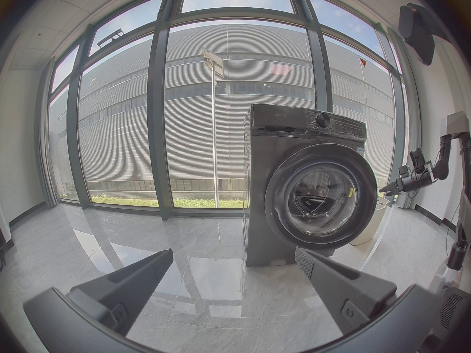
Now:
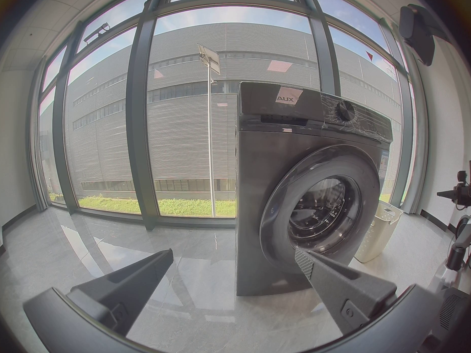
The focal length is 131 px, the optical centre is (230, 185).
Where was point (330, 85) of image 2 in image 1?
[323, 93]
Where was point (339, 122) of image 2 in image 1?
[318, 128]
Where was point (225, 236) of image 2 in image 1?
[235, 223]
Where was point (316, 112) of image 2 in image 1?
[302, 123]
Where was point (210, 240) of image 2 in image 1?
[220, 227]
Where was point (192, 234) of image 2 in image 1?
[204, 222]
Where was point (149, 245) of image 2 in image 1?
[164, 233]
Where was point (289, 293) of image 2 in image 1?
[290, 266]
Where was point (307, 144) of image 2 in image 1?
[295, 144]
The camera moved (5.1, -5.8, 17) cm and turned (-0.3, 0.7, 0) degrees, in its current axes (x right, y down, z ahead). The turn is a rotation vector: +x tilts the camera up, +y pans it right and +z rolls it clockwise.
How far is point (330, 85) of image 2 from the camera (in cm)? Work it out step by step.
Match in image 1: (323, 93)
Lens distortion: too large to triangulate
Estimated depth ≈ 66.1 cm
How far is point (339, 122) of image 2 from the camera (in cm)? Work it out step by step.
Match in image 1: (318, 128)
Lens distortion: too large to triangulate
Estimated depth ≈ 26.2 cm
